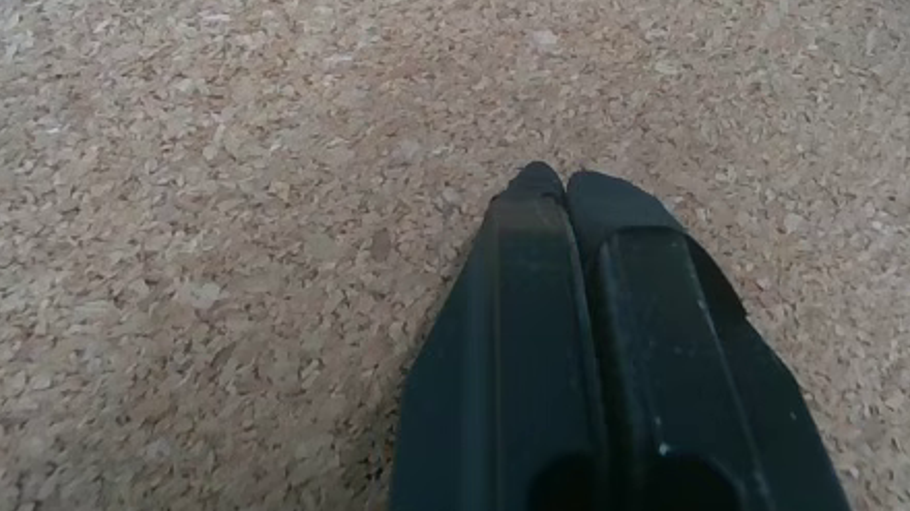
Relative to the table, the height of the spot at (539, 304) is 1 inch.
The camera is 4 inches above the table.
